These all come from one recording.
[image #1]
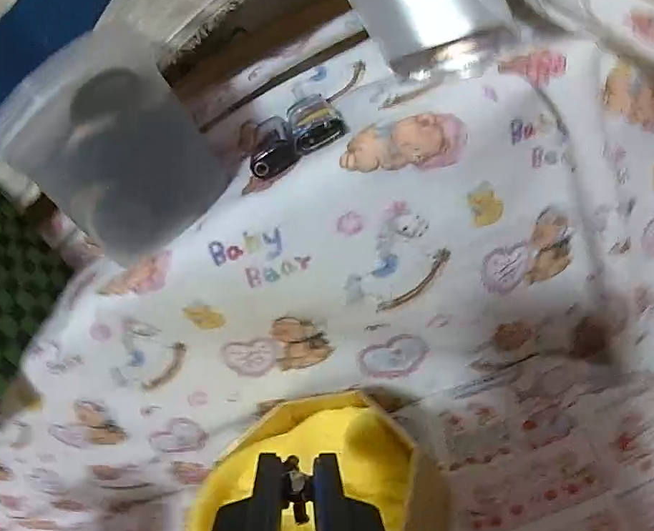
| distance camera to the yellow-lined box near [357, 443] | 18.4 cm |
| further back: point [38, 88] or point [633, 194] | point [633, 194] |
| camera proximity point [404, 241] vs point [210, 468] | point [404, 241] |
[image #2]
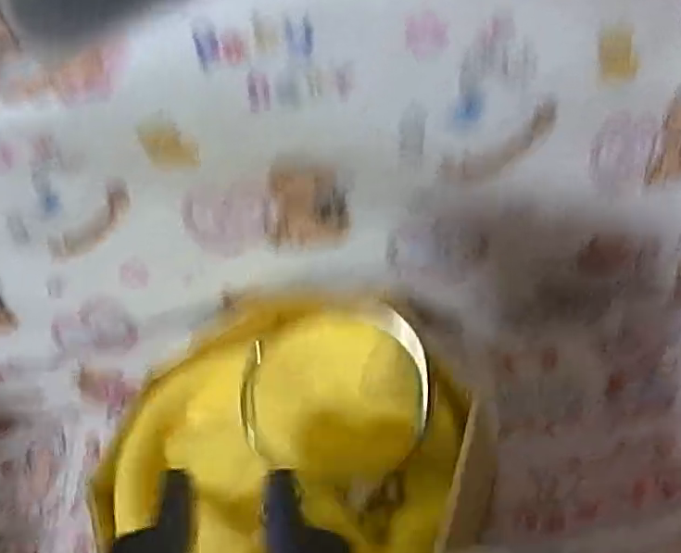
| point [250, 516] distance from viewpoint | 16.1 cm |
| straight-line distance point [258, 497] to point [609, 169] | 15.2 cm |
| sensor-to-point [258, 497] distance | 16.9 cm |
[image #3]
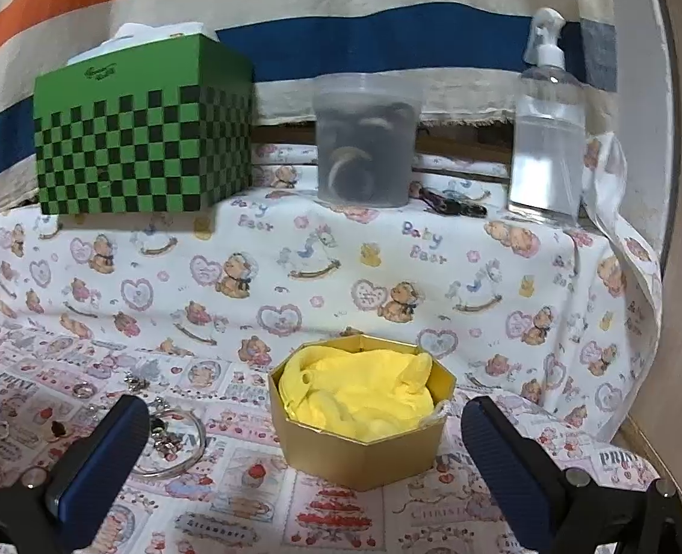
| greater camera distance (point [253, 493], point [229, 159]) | point [229, 159] |
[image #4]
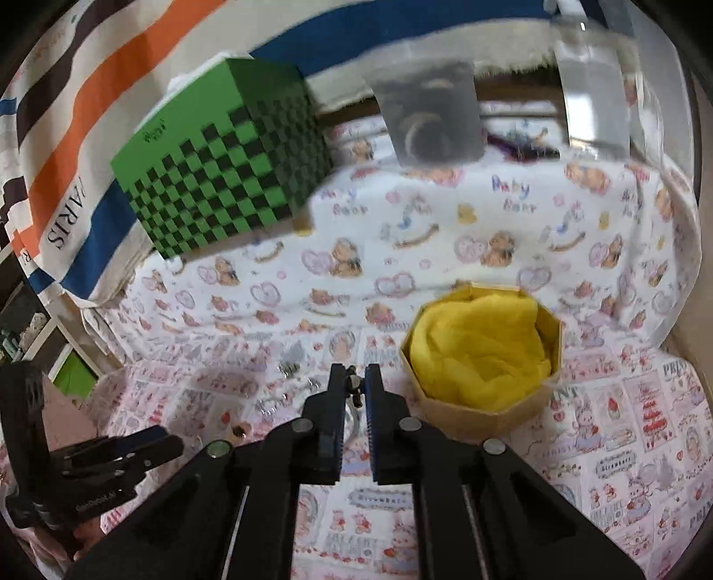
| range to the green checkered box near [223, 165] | 16.3 cm |
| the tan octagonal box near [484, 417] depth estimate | 14.0 cm |
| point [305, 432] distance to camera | 7.6 cm |
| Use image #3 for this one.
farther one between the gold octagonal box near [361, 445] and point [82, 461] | the gold octagonal box near [361, 445] |
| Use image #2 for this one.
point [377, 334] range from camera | 17.7 cm |
